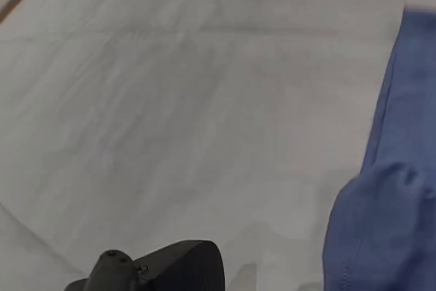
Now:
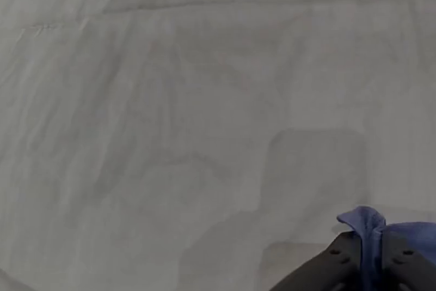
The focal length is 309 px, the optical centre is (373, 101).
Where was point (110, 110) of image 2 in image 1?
[208, 120]
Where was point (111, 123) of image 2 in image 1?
[208, 132]
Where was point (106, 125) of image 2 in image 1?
[203, 133]
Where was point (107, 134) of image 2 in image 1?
[203, 141]
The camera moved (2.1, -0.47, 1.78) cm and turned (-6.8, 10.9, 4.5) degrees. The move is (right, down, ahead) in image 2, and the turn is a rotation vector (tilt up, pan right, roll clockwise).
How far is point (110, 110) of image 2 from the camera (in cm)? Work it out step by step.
In image 1: (208, 120)
Lens distortion: too large to triangulate
Depth ≈ 15.4 cm
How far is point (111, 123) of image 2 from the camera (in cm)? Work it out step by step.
In image 1: (208, 132)
Lens distortion: too large to triangulate
Depth ≈ 15.0 cm
